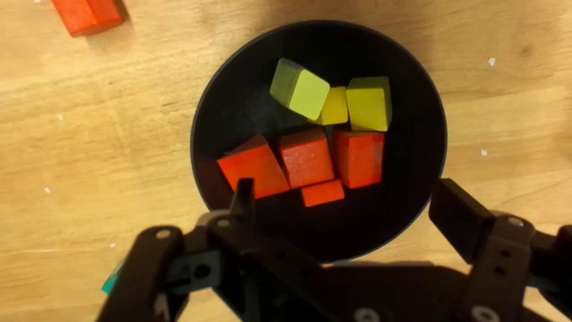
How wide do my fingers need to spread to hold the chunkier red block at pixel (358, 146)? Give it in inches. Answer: 1.5 in
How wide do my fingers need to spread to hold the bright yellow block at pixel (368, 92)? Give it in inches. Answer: 1.2 in
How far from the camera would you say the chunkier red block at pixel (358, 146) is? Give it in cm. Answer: 24.6 cm
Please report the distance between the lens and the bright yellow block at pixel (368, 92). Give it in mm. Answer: 235 mm
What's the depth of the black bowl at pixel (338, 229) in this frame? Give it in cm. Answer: 27.0 cm
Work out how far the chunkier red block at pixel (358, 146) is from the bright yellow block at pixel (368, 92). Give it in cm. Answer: 4.0 cm
